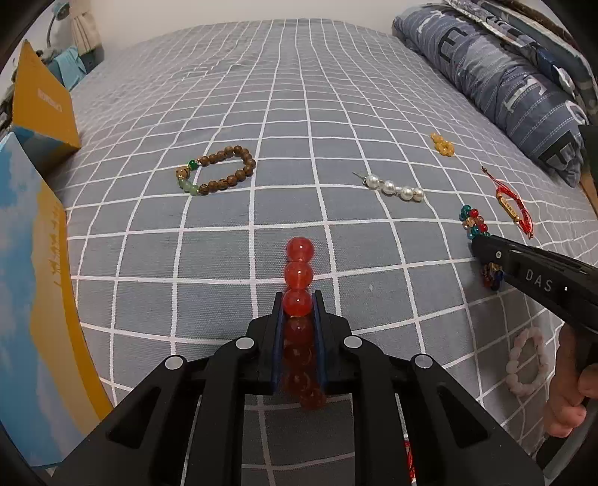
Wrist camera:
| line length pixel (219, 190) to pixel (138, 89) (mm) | 468 |
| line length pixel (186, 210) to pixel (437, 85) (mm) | 714 |
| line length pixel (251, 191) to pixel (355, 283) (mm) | 99 |
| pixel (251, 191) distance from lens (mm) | 166 |
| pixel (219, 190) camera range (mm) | 166 |
